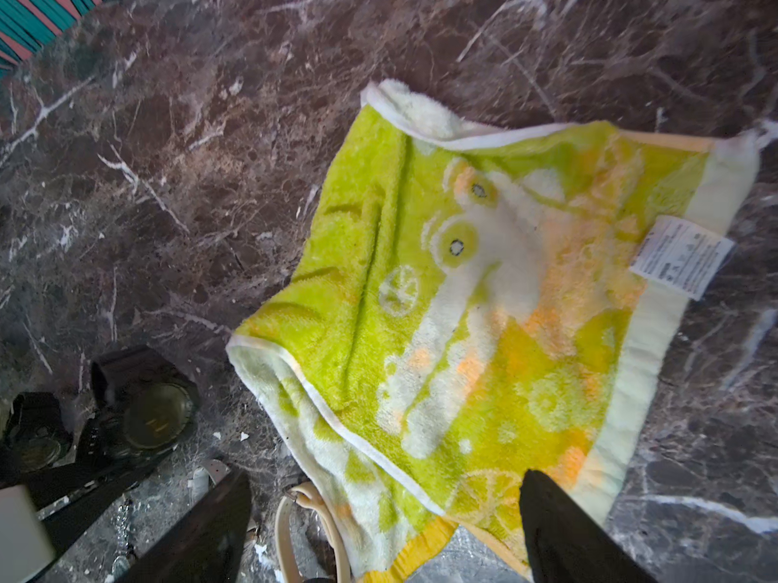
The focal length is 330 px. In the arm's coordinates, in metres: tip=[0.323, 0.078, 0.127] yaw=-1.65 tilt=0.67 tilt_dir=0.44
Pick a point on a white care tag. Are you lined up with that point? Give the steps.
White care tag: pixel (682, 255)
Where the gripper would land if lowered straight down: (449, 411)
Error right in the image ≈ 0.118 m
Error up in the image ≈ 0.081 m
Image right, in the arm's axes = (cos(yaw), sin(yaw)) = (cos(-1.65), sin(-1.65)) = (-0.079, -0.997)
Image up, in the arm's axes = (-sin(yaw), cos(yaw)) = (0.997, -0.079)
Move = error right × image right + error up × image up = 0.118 × (-0.079, -0.997) + 0.081 × (0.997, -0.079) = (0.071, -0.124) m
Target = tip + move = (0.323, 0.078) + (0.071, -0.124) = (0.394, -0.046) m
Length of the move = √(0.071² + (-0.124)²) = 0.143 m
Lined up (within 0.02 m)? 0.143 ≥ 0.02, so no
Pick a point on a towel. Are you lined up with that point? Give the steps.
Towel: pixel (424, 282)
Where the gripper would land if lowered straight down: (449, 411)
Error right in the image ≈ -0.015 m
Error up in the image ≈ 0.073 m
Image right, in the arm's axes = (cos(yaw), sin(yaw)) = (cos(-1.65), sin(-1.65)) = (-0.079, -0.997)
Image up, in the arm's axes = (-sin(yaw), cos(yaw)) = (0.997, -0.079)
Move = error right × image right + error up × image up = -0.015 × (-0.079, -0.997) + 0.073 × (0.997, -0.079) = (0.074, 0.009) m
Target = tip + move = (0.323, 0.078) + (0.074, 0.009) = (0.397, 0.087) m
Length of the move = √(0.074² + 0.009²) = 0.075 m
Lined up (within 0.02 m)? 0.075 ≥ 0.02, so no
